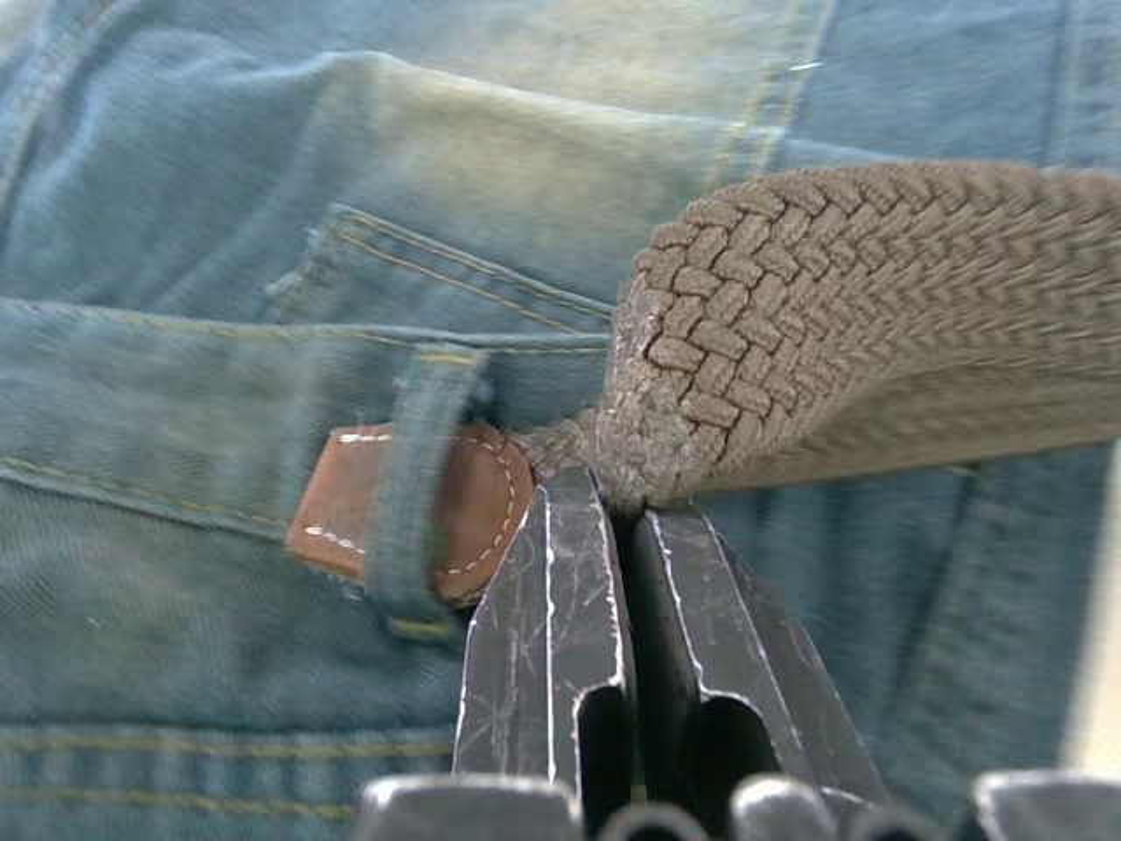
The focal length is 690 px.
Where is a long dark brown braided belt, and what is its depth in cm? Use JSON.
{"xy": [824, 325], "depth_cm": 9.8}
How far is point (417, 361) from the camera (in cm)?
13.8
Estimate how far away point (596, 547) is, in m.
0.073
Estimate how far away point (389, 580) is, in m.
0.109
